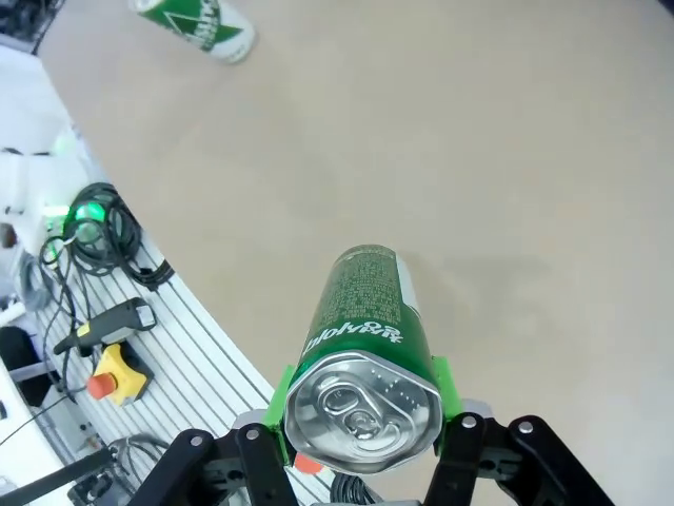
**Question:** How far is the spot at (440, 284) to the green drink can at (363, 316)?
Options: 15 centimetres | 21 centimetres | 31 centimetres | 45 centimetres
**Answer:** 21 centimetres

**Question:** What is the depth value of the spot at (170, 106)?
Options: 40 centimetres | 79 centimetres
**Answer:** 40 centimetres

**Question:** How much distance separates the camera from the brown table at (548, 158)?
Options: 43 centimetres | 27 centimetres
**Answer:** 27 centimetres

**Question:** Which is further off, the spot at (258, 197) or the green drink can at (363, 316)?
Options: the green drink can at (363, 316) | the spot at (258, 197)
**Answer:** the spot at (258, 197)

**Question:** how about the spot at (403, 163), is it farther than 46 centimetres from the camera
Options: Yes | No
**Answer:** No

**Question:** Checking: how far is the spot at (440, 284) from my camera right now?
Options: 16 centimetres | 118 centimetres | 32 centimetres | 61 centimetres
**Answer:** 32 centimetres

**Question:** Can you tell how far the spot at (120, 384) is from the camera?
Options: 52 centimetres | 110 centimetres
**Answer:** 52 centimetres

